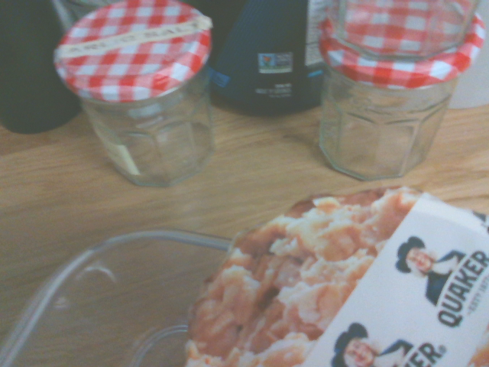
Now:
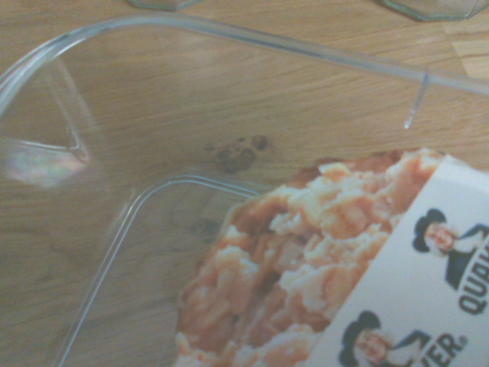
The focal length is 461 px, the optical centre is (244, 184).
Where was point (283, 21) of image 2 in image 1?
[254, 188]
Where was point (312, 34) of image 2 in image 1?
[279, 198]
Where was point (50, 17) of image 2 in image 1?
[68, 199]
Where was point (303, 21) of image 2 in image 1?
[271, 187]
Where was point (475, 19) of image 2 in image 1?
[407, 176]
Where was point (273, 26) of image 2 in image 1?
[247, 192]
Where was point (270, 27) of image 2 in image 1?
[245, 193]
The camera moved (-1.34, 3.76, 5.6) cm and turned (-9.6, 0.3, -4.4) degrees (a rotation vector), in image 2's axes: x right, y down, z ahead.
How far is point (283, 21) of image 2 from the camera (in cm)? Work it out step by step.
Same point in image 1: (254, 188)
Lens distortion: small
Corrected for the turn = (254, 188) rotated by (9.6, -0.3, 4.4) degrees = (254, 111)
Shift in y = 111 - 21 = 90 px
Pixels from centre = 111 - 184 = -73 px
Depth = (focal length × move down - pixels from centre × move ahead) / shift = (461 × 3.76 - (-73) × 5.6) / 90 = (1733.36 - (-408.8)) / 90 = 2142.16 / 90 = 23.8 cm
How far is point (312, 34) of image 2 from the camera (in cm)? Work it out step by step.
Same point in image 1: (279, 198)
Lens distortion: small
Corrected for the turn = (279, 198) rotated by (9.6, -0.3, 4.4) degrees = (279, 123)
Shift in y = 123 - 34 = 89 px
Pixels from centre = 123 - 184 = -61 px
Depth = (focal length × move down - pixels from centre × move ahead) / shift = (461 × 3.76 - (-61) × 5.6) / 89 = (1733.36 - (-341.6)) / 89 = 2074.96 / 89 = 23.3 cm
